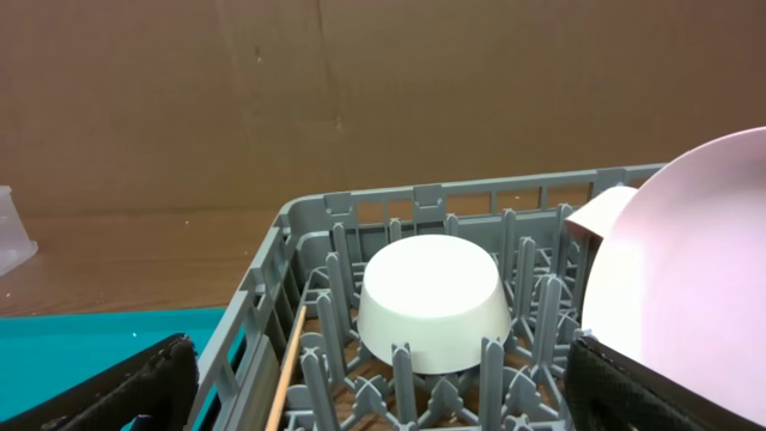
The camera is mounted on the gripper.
Q: What do the fingertips have to move, sideways, up/down and forward/back, to reach the chopstick at column 287, row 366?
A: left 71 mm, then down 159 mm, then forward 149 mm
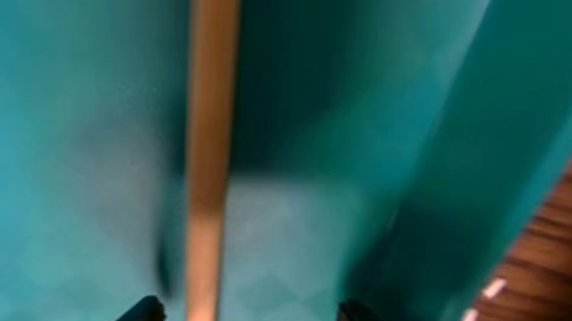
Q: What do the fingertips have to move, sideways, up/down and forward/back, to reach the chopstick at column 206, row 137?
A: left 8 mm, then up 45 mm, then forward 1 mm
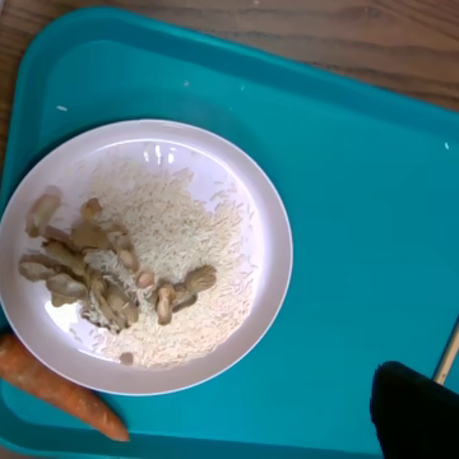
Q: What do the fingertips have to move, sideways, up/down and forward/back, to reach the smooth orange carrot at column 55, row 385?
A: left 83 mm, then down 139 mm, then forward 128 mm
